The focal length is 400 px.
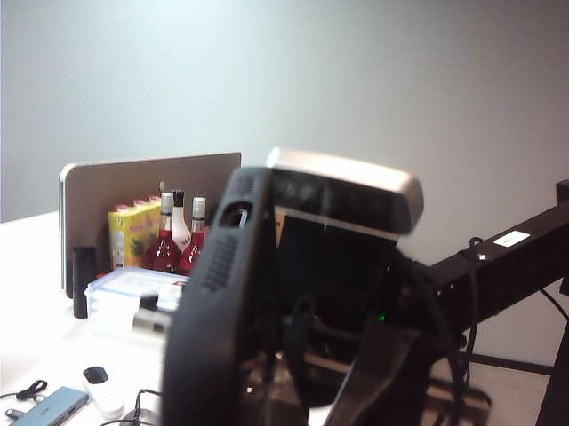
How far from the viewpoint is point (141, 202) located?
1.110 metres

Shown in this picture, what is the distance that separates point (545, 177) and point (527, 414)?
3.779 feet

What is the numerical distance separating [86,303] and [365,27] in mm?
1779

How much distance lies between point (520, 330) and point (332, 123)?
60.94 inches

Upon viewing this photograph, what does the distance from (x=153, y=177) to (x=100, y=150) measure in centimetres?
150.0

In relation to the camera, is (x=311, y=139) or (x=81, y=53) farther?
(x=81, y=53)

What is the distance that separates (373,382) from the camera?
157 mm

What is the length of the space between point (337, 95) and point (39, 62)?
1808 mm

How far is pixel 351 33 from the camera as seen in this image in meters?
2.031

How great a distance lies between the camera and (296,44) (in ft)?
6.866

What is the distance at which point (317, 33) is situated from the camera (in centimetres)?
206.2

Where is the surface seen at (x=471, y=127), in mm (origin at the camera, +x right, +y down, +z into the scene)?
(884, -429, 1998)

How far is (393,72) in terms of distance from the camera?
6.641 ft

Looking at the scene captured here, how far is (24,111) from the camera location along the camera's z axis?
2538 millimetres

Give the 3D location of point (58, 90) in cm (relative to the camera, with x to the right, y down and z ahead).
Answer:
(-141.2, -74.5, 244.7)

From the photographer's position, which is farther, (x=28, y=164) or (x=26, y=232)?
(x=28, y=164)

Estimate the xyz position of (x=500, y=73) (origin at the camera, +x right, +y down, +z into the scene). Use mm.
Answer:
(986, -670, 1923)

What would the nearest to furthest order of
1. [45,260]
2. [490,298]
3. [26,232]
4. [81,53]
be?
1. [490,298]
2. [45,260]
3. [26,232]
4. [81,53]

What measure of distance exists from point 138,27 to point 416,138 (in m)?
1.629

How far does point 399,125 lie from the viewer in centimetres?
206.9

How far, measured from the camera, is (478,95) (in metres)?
1.961

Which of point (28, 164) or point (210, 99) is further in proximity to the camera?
point (28, 164)

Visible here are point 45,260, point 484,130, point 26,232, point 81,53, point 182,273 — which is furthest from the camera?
point 81,53
